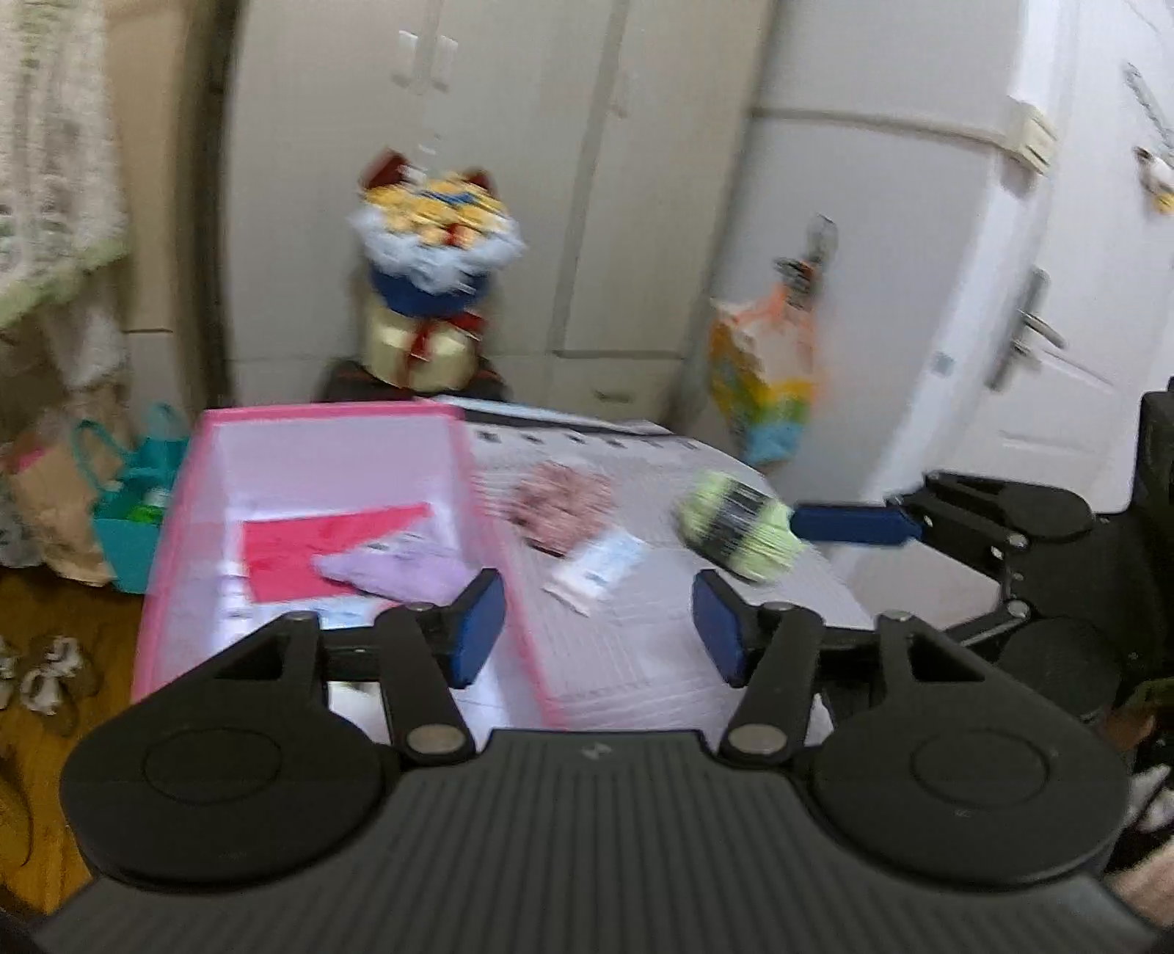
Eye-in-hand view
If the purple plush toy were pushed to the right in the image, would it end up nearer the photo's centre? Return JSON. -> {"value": "yes"}
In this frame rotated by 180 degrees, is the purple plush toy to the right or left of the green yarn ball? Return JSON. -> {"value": "right"}
